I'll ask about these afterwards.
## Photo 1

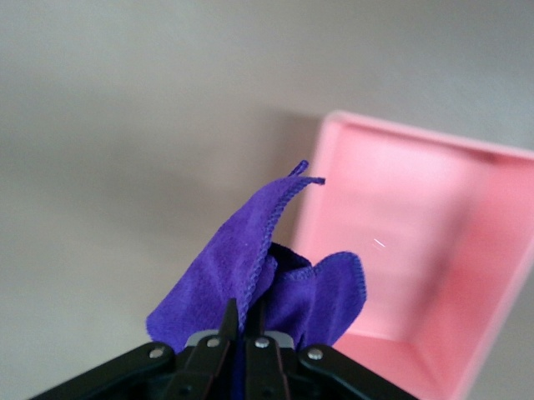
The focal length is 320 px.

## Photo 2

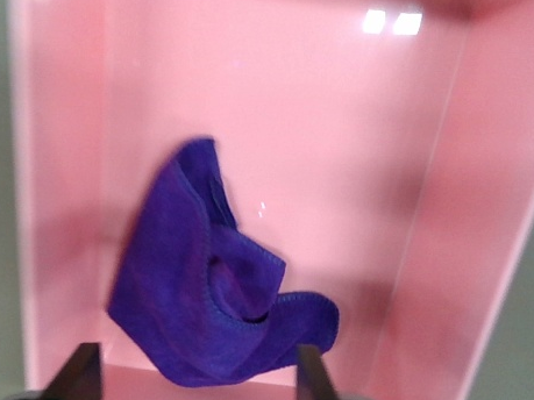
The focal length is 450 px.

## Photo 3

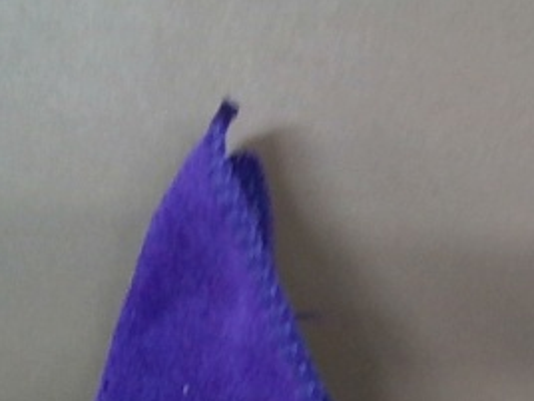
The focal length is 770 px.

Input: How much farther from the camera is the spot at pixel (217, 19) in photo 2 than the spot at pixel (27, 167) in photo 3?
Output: 0.068 m
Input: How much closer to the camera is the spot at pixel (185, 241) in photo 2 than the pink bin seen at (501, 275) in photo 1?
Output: 0.060 m
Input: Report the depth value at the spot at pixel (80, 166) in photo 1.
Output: About 0.414 m
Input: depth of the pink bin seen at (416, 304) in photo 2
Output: About 0.313 m
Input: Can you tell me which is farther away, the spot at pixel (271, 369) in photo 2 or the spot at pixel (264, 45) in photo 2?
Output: The spot at pixel (271, 369) in photo 2
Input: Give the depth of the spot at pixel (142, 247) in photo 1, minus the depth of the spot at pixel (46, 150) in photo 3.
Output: 0.249 m
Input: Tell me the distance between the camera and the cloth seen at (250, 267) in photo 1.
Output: About 0.148 m
